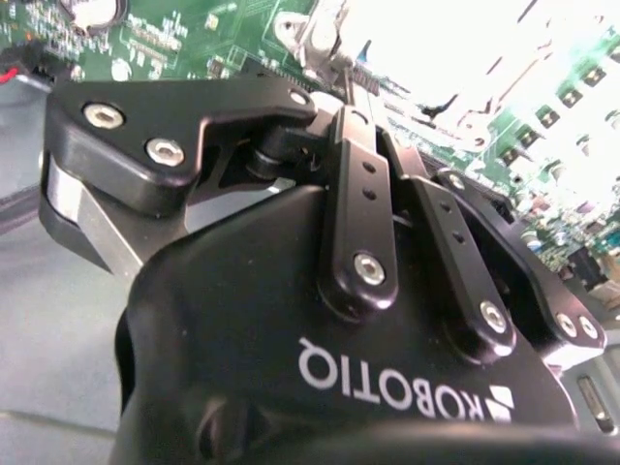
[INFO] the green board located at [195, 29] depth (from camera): 5.6 in.
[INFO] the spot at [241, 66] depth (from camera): 5.9 in.
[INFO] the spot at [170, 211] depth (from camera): 2.9 in.
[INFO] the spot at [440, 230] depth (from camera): 3.3 in.
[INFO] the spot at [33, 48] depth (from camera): 5.6 in.
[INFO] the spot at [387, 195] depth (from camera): 3.3 in.
